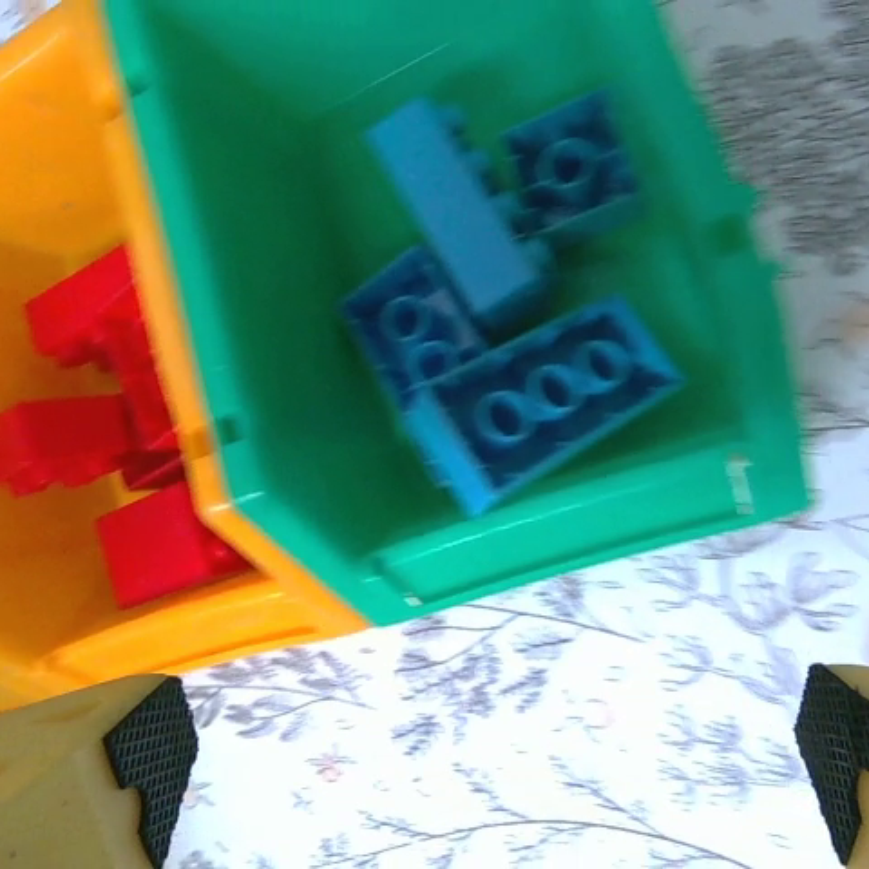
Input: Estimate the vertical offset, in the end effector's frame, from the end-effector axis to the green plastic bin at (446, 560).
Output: 1.4 inches down
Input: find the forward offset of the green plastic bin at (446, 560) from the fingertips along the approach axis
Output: Approx. 3.2 inches
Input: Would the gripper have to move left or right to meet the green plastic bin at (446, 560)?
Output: Left
